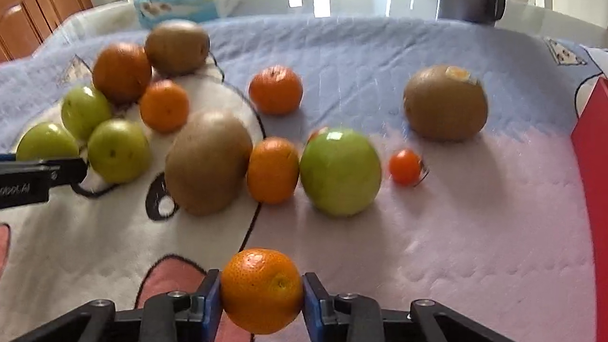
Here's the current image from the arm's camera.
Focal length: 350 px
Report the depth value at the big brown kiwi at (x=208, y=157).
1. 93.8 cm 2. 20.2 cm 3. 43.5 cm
2.
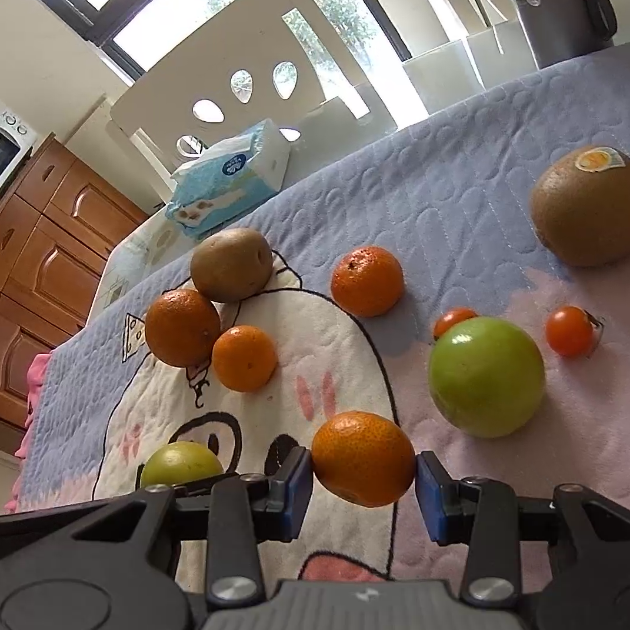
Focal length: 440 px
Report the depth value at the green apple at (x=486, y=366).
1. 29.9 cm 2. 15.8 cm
2.
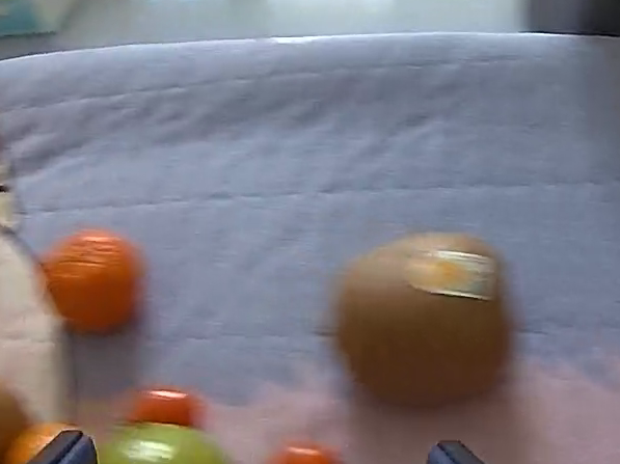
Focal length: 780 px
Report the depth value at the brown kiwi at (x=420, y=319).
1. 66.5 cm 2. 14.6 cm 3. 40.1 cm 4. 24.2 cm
4.
